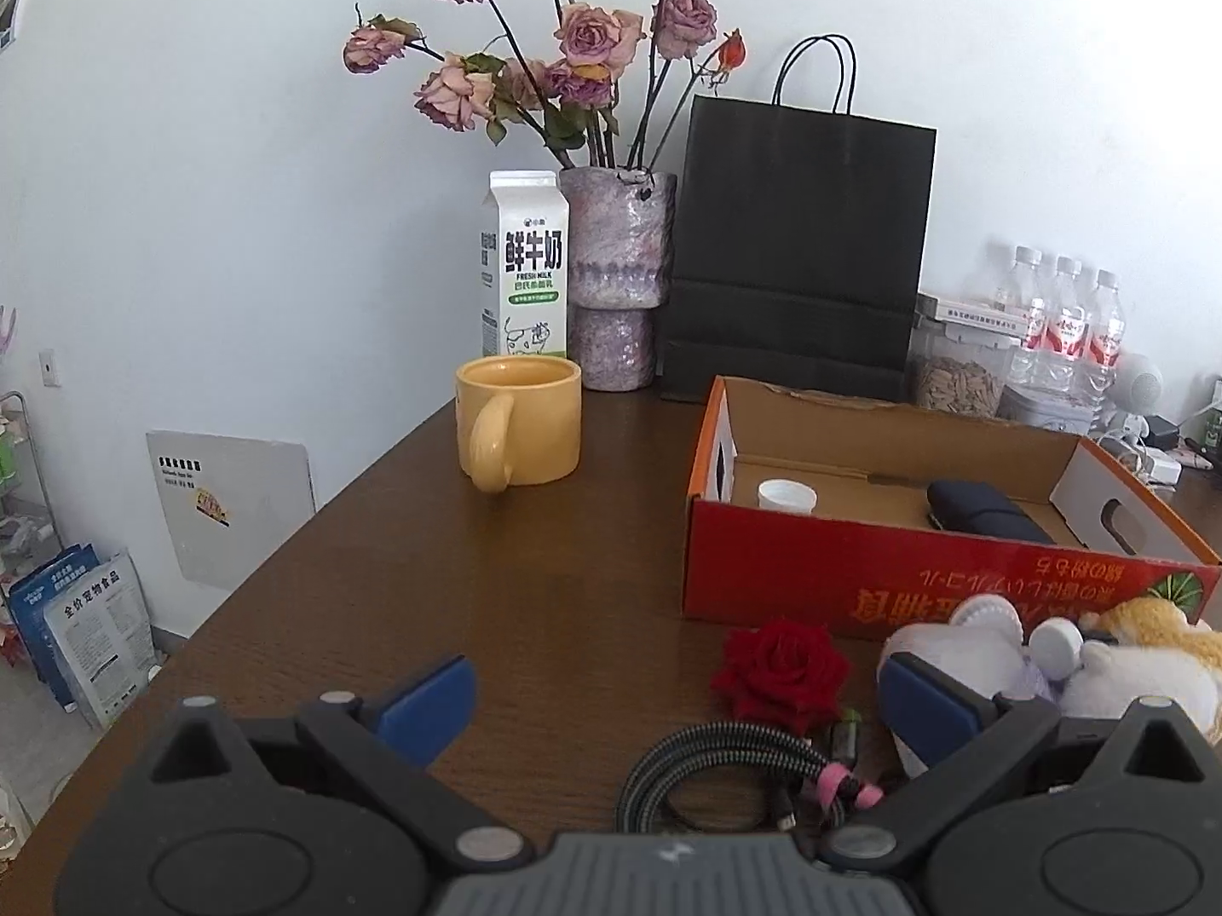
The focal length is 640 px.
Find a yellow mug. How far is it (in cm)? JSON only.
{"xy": [518, 407], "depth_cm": 42.5}
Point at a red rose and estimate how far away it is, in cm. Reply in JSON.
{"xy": [783, 672], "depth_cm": 25.2}
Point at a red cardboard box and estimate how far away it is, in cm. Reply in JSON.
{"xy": [859, 569], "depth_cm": 30.0}
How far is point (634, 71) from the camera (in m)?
0.611
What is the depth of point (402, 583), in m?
0.335
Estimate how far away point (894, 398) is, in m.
0.646
